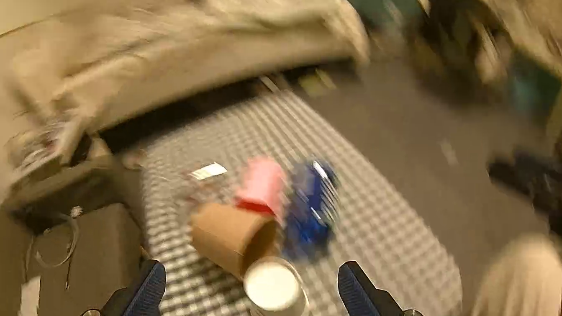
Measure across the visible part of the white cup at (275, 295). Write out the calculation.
Physical span ≈ 5.3 cm
Endpoints: (251, 303), (303, 287)
Span in pixels = sqrt((303 - 251)^2 + (303 - 287)^2) = 54 px
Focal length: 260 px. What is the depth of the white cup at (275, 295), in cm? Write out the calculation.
Depth = focal length * physical span / span in pixels = 260 * 5.3 / 54 = 25.5 cm
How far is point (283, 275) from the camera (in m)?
0.251
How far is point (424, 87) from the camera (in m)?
1.477
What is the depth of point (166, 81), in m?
1.316
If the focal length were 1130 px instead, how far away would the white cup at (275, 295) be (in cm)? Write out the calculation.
Depth = focal length * physical span / span in pixels = 1130 * 5.3 / 54 = 110.9 cm
